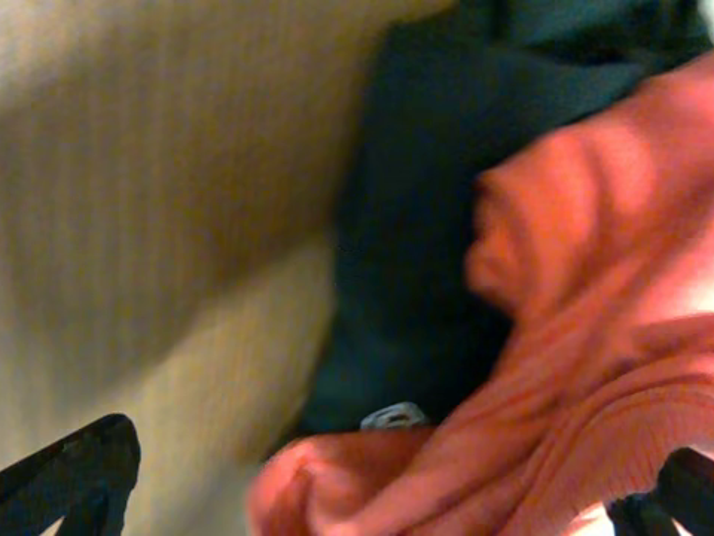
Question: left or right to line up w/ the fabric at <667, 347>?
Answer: Right

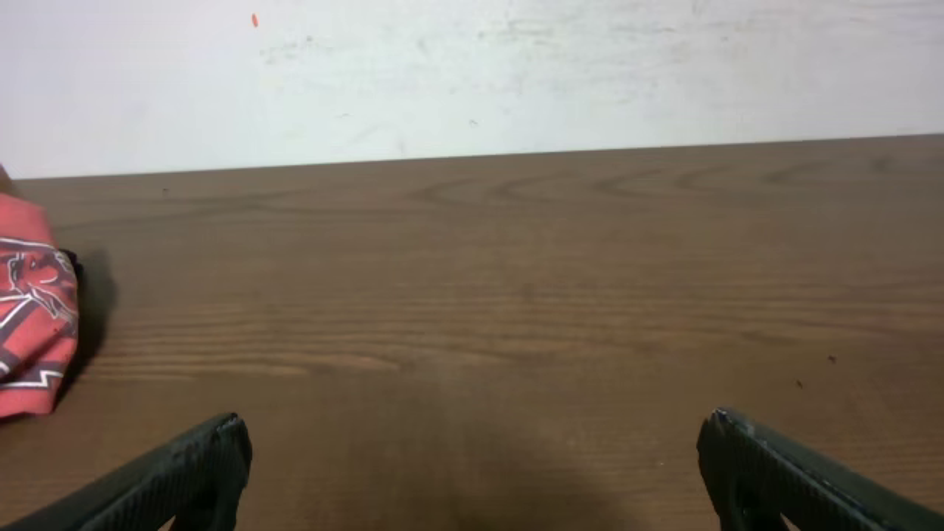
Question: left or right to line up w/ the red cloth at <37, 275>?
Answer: Left

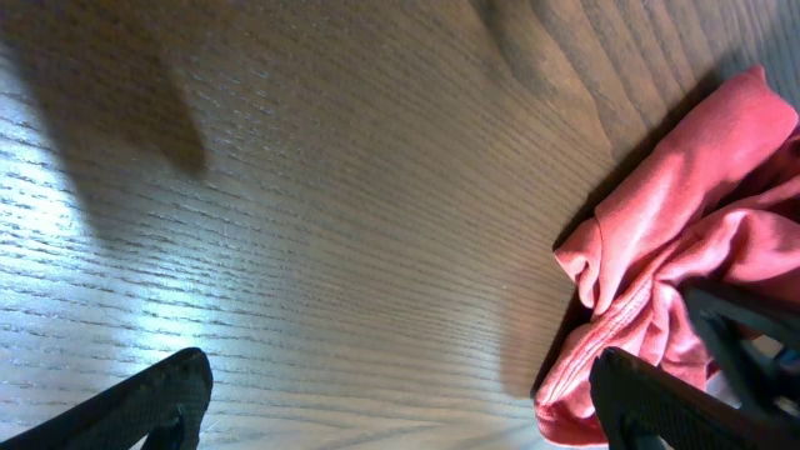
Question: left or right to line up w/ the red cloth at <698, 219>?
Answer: Right

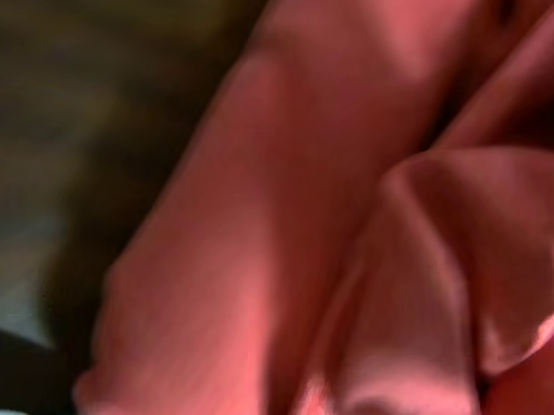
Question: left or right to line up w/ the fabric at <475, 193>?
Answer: Right

